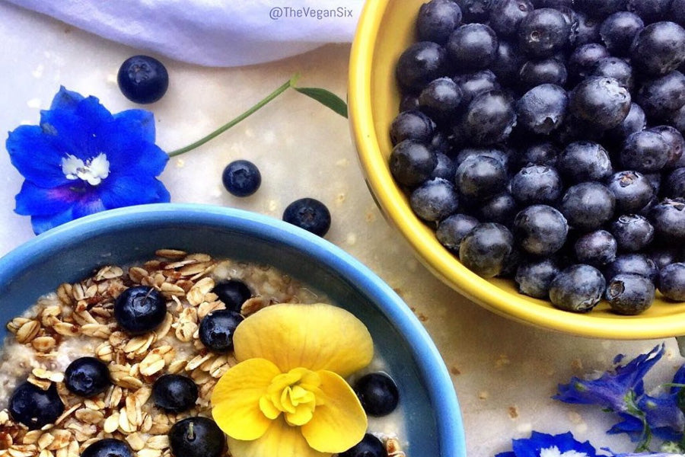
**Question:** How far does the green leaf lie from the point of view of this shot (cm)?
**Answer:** ~34.2 cm

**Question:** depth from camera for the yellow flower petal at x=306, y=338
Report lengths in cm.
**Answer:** ~30.5 cm

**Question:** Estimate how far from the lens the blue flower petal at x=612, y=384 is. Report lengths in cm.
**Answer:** ~33.7 cm

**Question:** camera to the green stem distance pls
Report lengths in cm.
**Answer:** ~34.6 cm

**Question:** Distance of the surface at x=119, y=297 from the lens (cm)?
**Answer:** ~31.0 cm

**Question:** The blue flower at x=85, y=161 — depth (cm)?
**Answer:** ~34.0 cm

